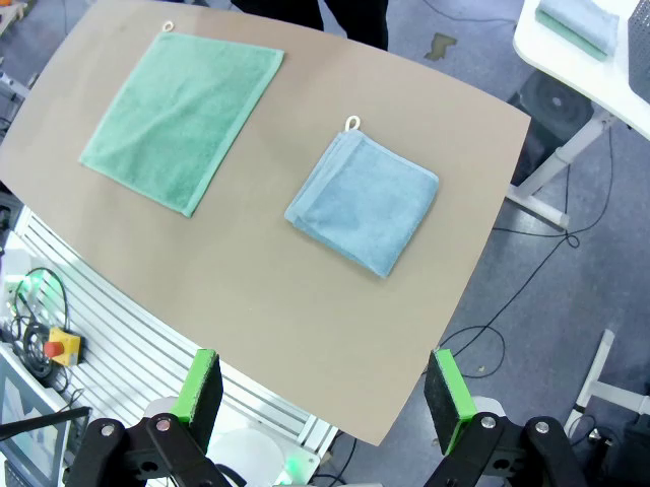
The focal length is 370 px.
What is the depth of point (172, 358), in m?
0.700
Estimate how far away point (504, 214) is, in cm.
139.6
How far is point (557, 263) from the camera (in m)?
1.329
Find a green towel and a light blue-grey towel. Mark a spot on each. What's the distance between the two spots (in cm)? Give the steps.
Green towel: pixel (164, 137), depth ≈ 62.2 cm
Light blue-grey towel: pixel (364, 198), depth ≈ 53.8 cm
Gap across the image ≈ 38.5 cm
Depth gap = 62.2 − 53.8 = 8.4 cm
Total distance = √(gap across the image² + depth gap²) = √(38.5² + 8.4²) = 39.4 cm
